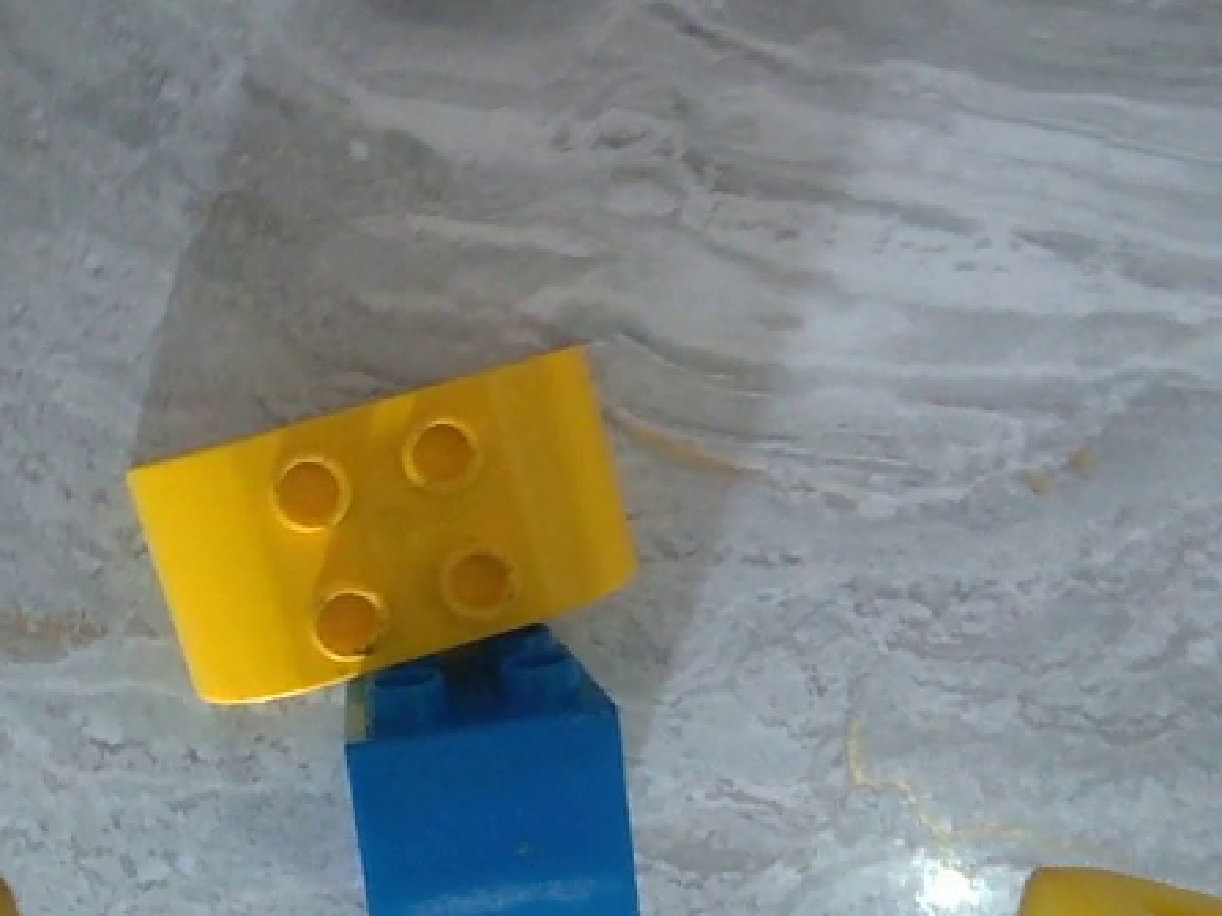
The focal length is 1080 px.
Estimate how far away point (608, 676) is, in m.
0.16
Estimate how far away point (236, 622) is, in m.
0.13
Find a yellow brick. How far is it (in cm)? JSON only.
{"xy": [386, 523], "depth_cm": 12.7}
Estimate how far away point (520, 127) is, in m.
0.14
